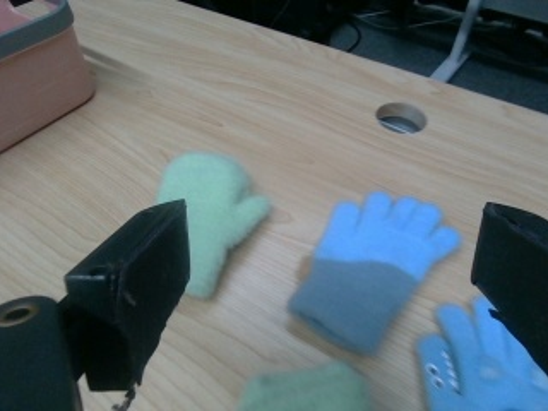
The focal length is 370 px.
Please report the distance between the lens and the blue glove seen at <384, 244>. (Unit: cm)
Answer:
25.5cm.
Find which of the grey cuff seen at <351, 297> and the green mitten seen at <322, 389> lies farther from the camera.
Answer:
The grey cuff.
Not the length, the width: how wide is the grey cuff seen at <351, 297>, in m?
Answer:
0.056m.
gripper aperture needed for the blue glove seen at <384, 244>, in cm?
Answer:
7.3cm.
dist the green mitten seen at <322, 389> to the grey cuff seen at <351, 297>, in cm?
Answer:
5.8cm.
